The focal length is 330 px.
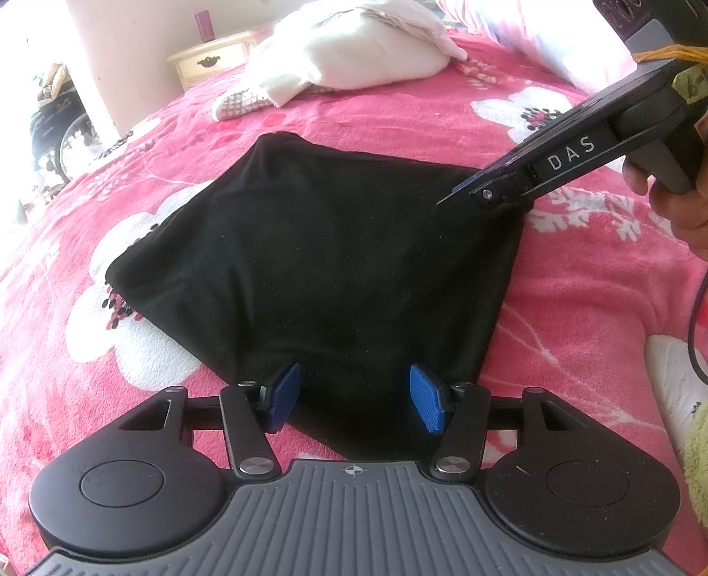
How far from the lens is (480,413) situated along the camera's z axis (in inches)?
3.37

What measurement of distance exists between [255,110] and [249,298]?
1.339 feet

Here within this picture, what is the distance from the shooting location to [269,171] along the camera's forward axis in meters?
0.284

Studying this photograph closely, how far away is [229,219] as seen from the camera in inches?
10.13

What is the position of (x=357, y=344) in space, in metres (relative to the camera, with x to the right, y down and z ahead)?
(0.001, 0.026, 0.176)

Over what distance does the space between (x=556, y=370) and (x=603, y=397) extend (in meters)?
0.038

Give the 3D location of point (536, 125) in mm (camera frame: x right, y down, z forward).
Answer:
(224, -209, 328)

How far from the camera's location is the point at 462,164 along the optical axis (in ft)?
0.946

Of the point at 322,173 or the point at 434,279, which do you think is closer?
the point at 434,279

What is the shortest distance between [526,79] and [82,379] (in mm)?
727

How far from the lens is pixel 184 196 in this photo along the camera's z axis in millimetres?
335

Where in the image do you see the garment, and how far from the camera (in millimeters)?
(310, 266), 217 millimeters

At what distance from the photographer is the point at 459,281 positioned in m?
0.194

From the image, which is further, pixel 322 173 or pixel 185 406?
pixel 322 173

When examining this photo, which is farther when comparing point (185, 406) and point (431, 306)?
point (431, 306)

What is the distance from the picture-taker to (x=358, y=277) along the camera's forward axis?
20.7cm

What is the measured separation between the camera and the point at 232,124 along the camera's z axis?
45.1cm

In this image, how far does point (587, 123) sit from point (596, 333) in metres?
0.140

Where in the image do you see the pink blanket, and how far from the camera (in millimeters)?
[575, 310], 180 millimeters
